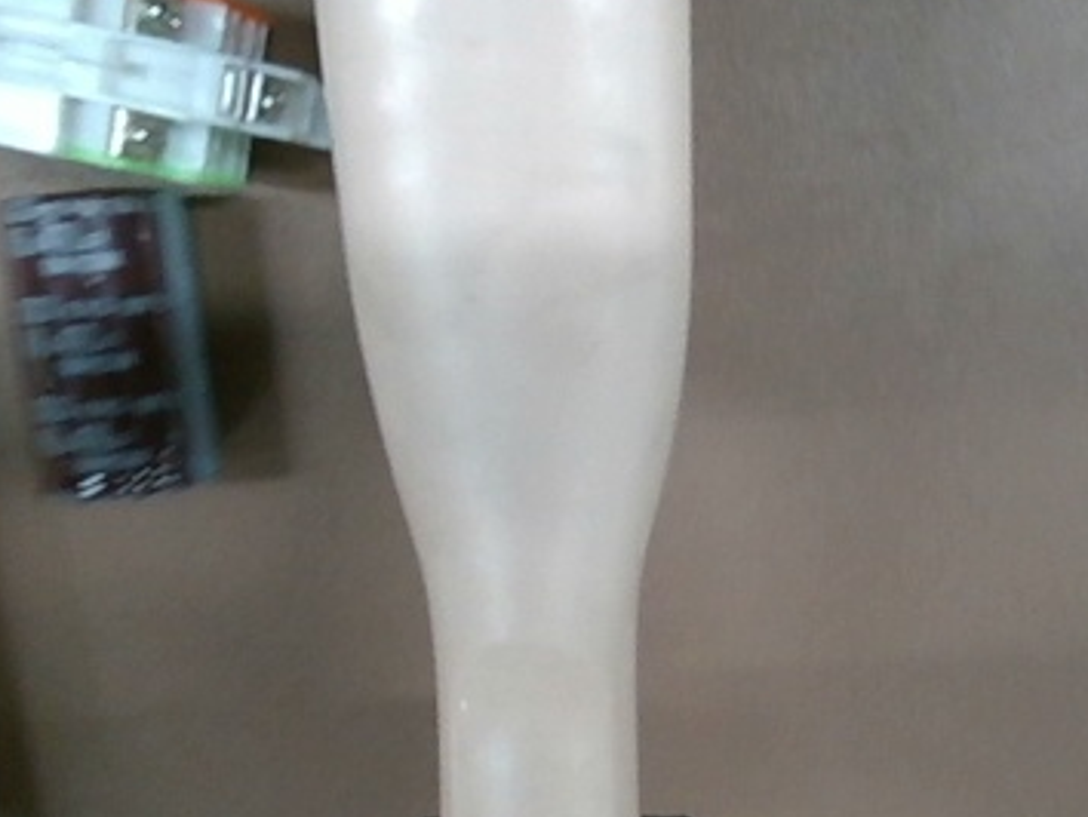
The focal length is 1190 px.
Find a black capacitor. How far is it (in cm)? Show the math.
Location: (102, 259)
Edge pixels: (92, 192), (130, 496)
Span in the image = sqrt((130 - 92)**2 + (496 - 192)**2) = 306 px
Real span ~ 5.2 cm
Distance = focal length * real span / span in the image = 1190 * 5.2 / 306 = 20.2 cm
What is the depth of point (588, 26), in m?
0.119
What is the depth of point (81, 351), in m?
0.200
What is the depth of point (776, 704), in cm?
22.4
